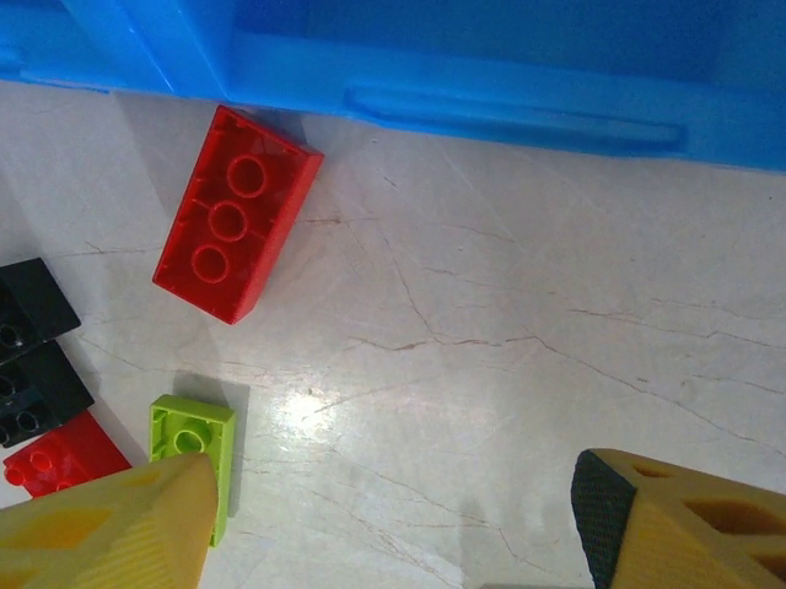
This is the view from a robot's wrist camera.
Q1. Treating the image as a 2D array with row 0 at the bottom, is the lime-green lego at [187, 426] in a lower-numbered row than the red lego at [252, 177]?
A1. Yes

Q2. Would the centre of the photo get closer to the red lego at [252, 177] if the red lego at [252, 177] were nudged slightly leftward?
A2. No

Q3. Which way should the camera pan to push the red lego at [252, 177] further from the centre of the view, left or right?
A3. Right

